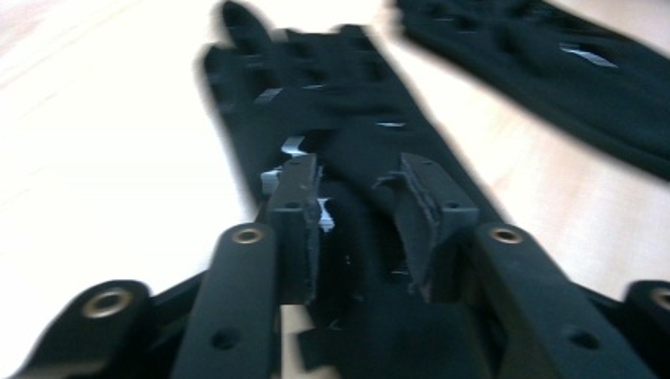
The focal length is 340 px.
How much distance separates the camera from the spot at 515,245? Around 7.1cm.
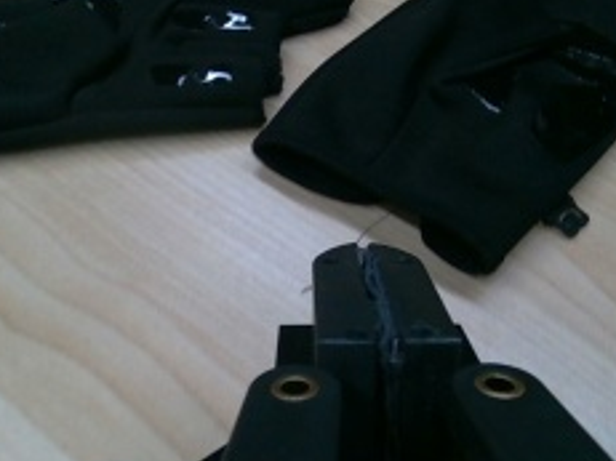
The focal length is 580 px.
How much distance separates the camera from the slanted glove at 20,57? Around 21.4cm.
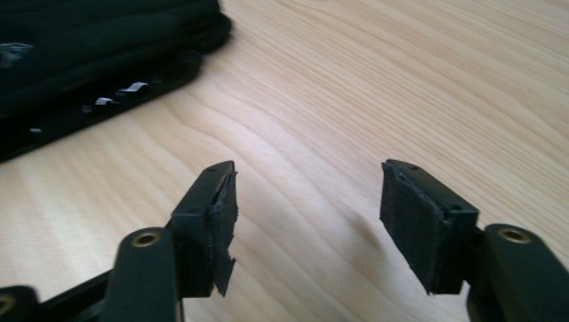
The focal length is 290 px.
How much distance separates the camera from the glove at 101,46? Around 13.7cm.
